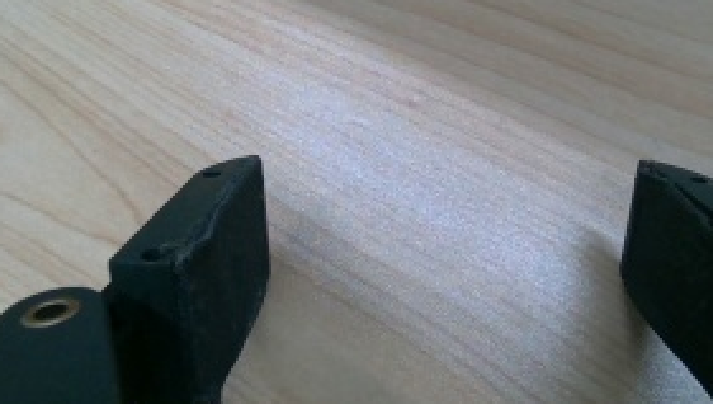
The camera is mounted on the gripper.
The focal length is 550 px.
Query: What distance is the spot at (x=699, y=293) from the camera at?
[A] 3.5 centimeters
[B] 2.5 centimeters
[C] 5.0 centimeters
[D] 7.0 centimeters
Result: D
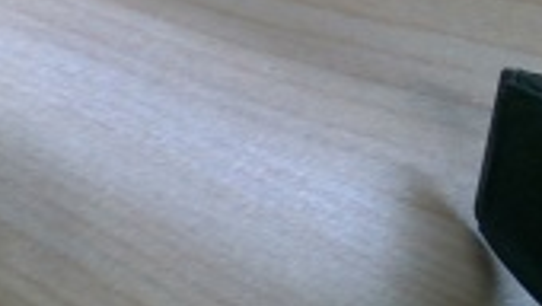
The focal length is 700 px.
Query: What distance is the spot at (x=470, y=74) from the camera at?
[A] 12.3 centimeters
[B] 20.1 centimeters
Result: A
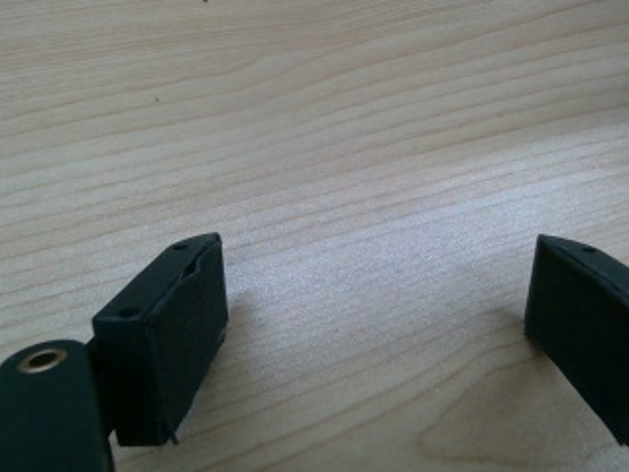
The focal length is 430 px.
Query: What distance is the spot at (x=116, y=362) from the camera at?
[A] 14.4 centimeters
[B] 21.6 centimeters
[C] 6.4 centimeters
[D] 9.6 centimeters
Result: C
